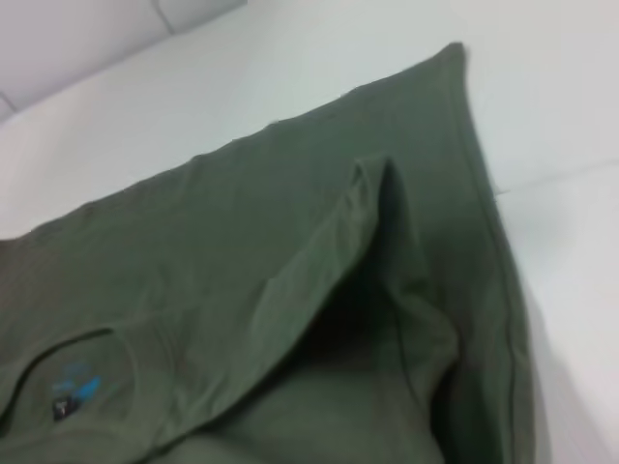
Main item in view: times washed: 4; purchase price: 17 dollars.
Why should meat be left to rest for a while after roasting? Resting helps the meat hold on to its juices when it is cut.
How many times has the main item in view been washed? The main item has been washed 4 times.
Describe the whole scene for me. A dark green shirt lies on a white surface, with part of it folded and bunched up. Its neck opening is near the bottom left, with a small blue and black mark inside. The picture is a little blurry.
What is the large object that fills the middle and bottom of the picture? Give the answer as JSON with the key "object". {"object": "shirt"}
What is the direct line distance between the surface at 424,359 and the shirt at 243,214? ~22.2 centimeters.
What depth does the camera see the shirt at 243,214 at? ~45.3 centimeters.
